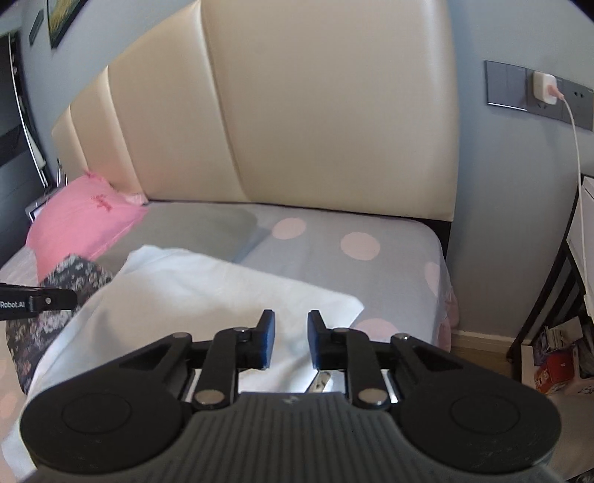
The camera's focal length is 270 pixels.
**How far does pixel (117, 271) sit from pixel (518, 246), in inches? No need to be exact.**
32 in

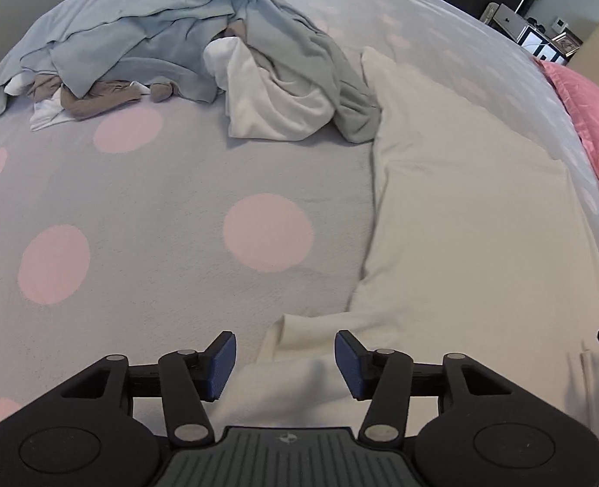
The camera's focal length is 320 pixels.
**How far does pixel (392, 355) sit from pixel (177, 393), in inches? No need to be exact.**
3 in

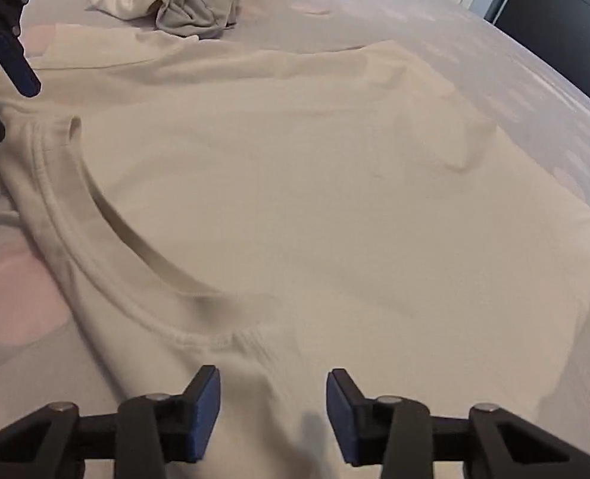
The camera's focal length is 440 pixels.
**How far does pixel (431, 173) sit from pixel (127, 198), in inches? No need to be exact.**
13 in

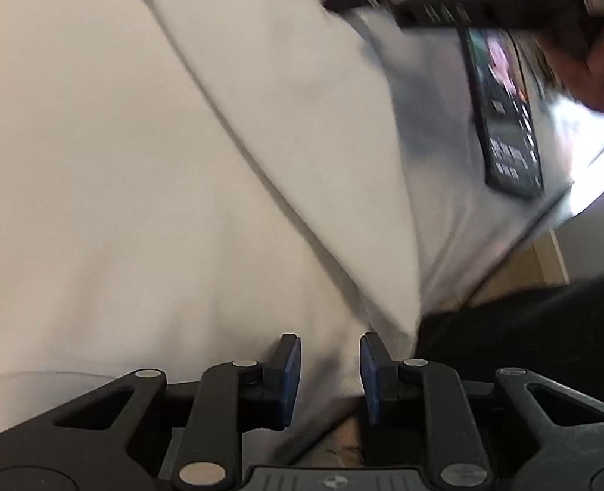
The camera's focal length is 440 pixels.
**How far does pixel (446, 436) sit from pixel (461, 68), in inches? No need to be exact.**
10 in

